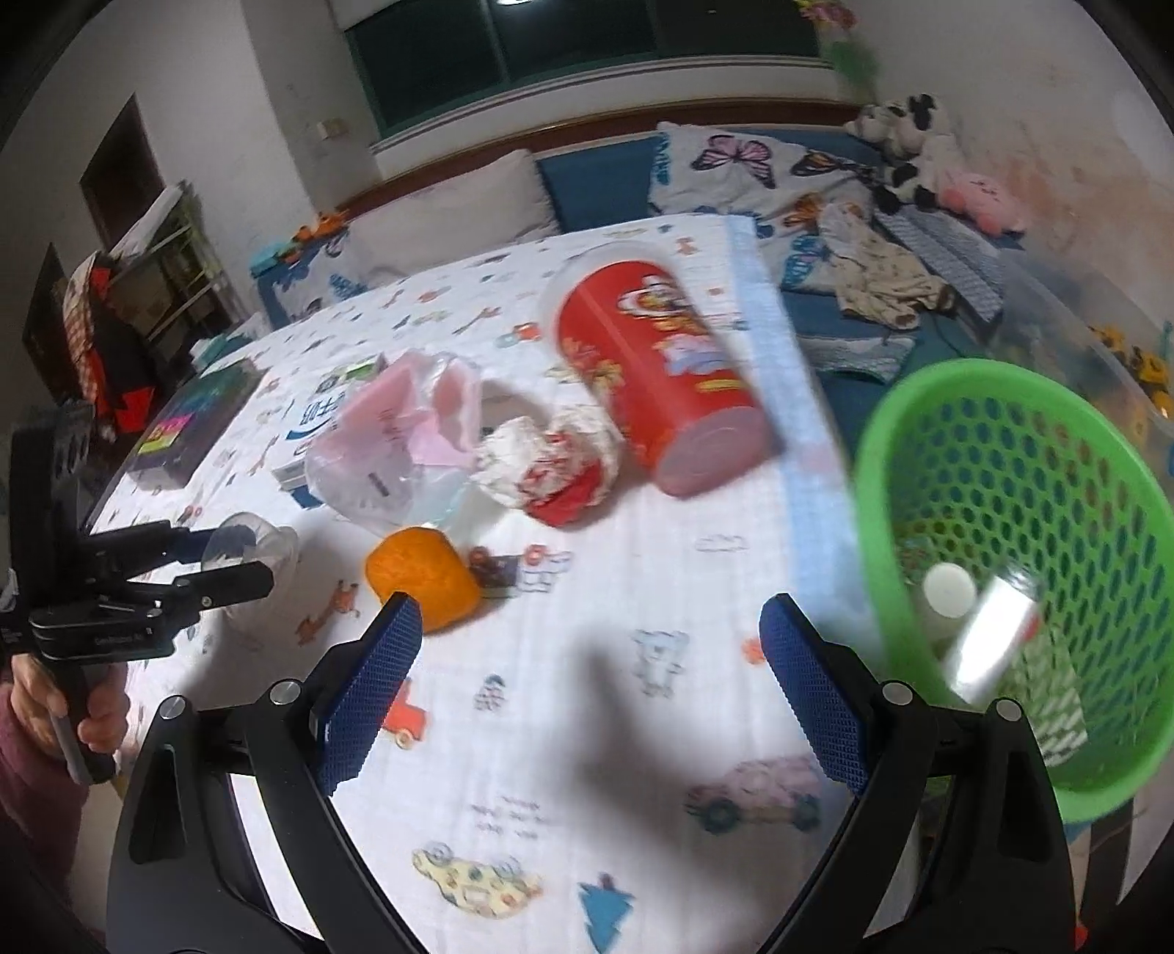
In the depth comparison of the green basket @ x=968, y=475 and the red plastic cup @ x=617, y=312, the closer one is the red plastic cup.
The breadth of the red plastic cup @ x=617, y=312 is about 5.7 cm.
